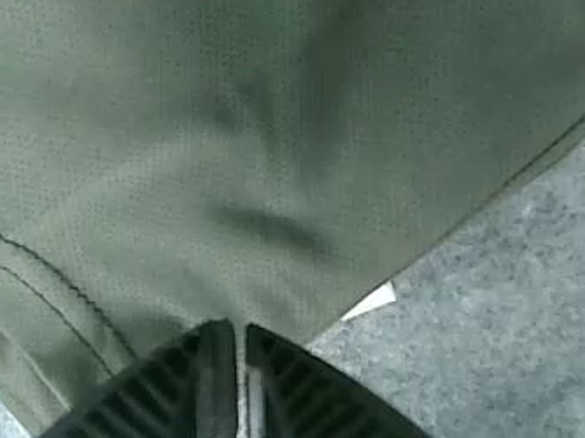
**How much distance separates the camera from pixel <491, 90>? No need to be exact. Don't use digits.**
Sixteen centimetres.

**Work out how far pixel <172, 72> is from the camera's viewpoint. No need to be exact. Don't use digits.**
Sixteen centimetres.

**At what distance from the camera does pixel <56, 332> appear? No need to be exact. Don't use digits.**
Eighteen centimetres.

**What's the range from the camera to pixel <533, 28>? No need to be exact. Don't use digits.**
Sixteen centimetres.

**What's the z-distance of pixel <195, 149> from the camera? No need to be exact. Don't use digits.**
Sixteen centimetres.

